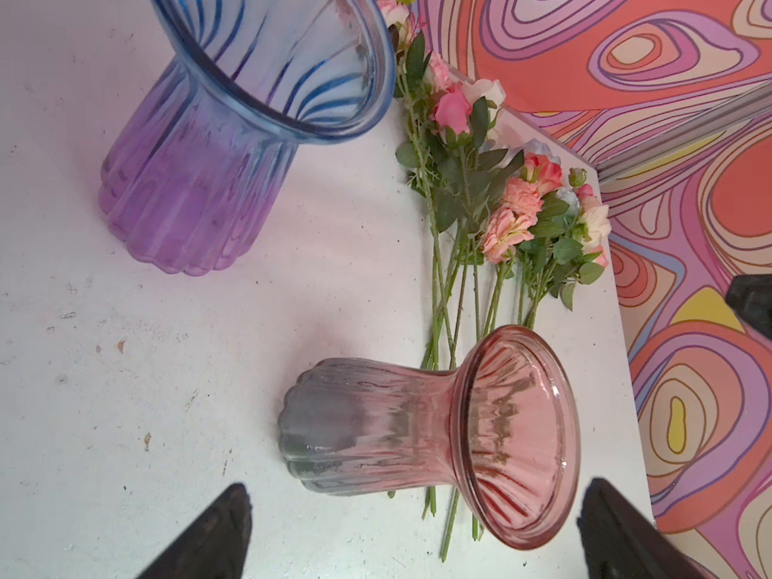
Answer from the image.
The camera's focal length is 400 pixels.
How far should you strafe to line up with the vase @ [233, 101]? I need it in centimeters. Use a full sentence. -> The side offset from the fingertips to the vase @ [233, 101] works out to 6.0 centimeters left.
how far in front of the tool tip is the vase @ [233, 101], along the approach
I need it in centimeters. Use a full sentence. -> Only counting the approach direction, the vase @ [233, 101] is forward of the fingertip plane by 8.8 centimeters.
Should the arm shift up or down, in the image from its camera, to be aimed at the vase @ [233, 101]? Use a full sentence. -> For pointing at the vase @ [233, 101], the required shift in the wrist image is up.
